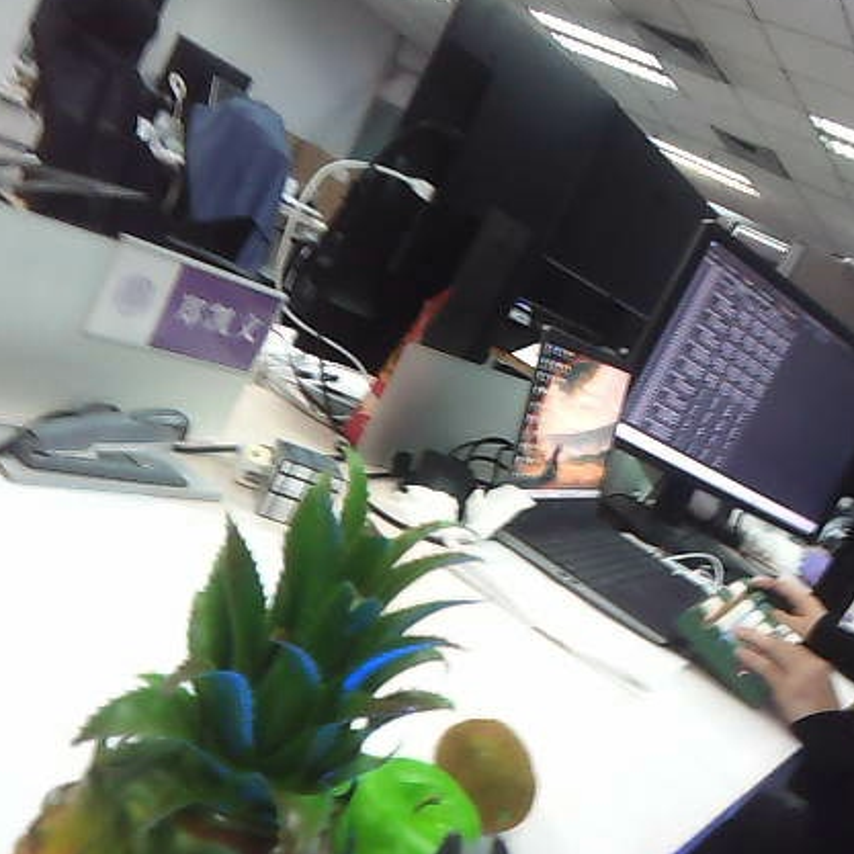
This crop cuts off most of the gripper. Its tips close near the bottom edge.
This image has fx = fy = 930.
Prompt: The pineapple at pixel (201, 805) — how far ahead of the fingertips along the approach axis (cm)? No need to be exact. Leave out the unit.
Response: 12

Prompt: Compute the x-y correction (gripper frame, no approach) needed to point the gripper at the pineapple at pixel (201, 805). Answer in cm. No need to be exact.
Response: left: 9 / down: 13

